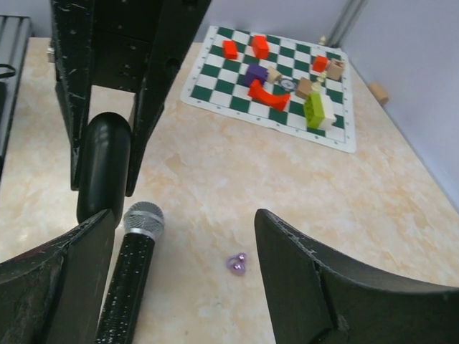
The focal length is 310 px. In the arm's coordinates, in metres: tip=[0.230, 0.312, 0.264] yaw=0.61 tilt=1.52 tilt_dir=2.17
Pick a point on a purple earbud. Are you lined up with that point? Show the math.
Purple earbud: at (237, 264)
Spot straight below the gripper: (147, 325)
Error right in the picture ~ 0.106 m
Error up in the picture ~ 0.070 m
Picture right, in the arm's axes = (cos(yaw), sin(yaw)) = (cos(0.61), sin(0.61)) = (0.820, 0.573)
Picture up, in the arm's axes = (-sin(yaw), cos(yaw)) = (-0.573, 0.820)
Move = error right * picture right + error up * picture up = 0.106 * (0.820, 0.573) + 0.070 * (-0.573, 0.820) = (0.047, 0.118) m
Target = tip + move = (0.230, 0.312) + (0.047, 0.118) = (0.277, 0.430) m
Length of the move = sqrt(0.047**2 + 0.118**2) = 0.127 m
Lined up (within 0.02 m)? 0.127 >= 0.02, so no
